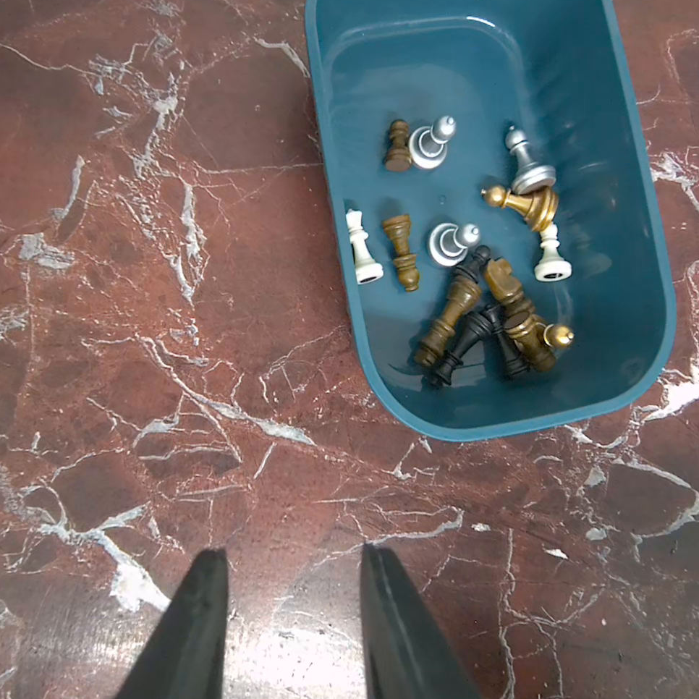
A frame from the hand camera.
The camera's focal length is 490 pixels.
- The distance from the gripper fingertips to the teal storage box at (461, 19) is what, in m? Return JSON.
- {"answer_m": 0.322}
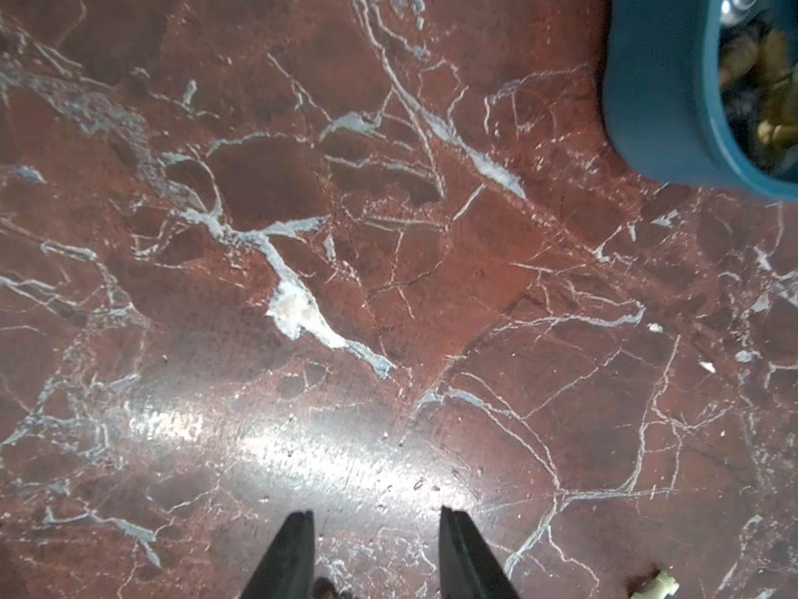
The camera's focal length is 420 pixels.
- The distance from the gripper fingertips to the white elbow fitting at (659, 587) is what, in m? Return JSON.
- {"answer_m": 0.274}
